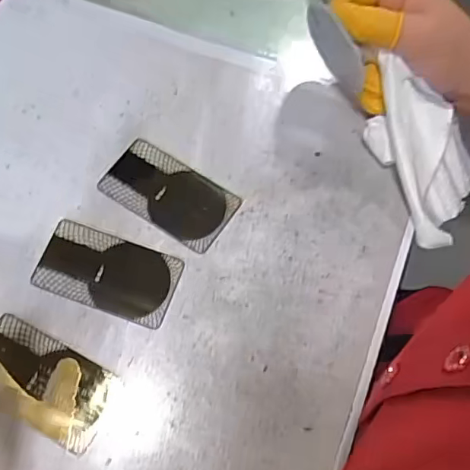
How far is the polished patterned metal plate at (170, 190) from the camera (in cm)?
33.8
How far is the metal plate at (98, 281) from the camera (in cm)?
32.1
